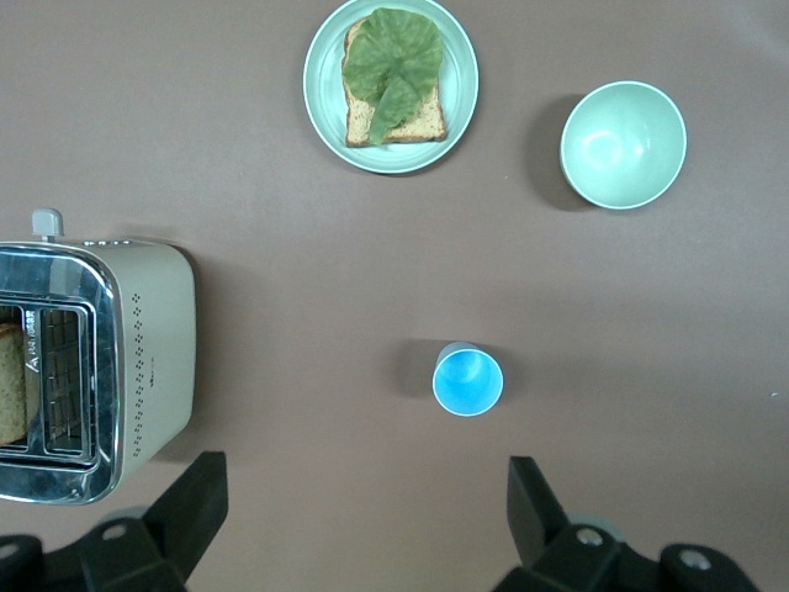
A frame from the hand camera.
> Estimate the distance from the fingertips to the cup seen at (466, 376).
17.3 inches
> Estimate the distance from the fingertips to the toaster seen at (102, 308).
14.8 inches
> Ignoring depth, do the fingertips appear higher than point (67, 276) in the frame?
no
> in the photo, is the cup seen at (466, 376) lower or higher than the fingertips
higher
